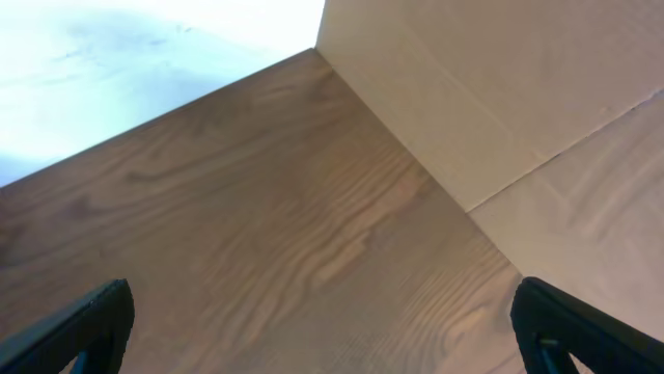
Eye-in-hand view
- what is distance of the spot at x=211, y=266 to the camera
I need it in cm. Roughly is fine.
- about 44 centimetres
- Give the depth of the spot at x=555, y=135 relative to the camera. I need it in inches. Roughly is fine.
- about 14 inches
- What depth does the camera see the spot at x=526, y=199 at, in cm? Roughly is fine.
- about 43 centimetres
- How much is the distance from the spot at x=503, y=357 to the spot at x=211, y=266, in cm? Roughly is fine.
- about 42 centimetres
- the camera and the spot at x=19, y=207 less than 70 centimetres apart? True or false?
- true
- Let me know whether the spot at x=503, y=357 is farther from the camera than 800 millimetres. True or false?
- false
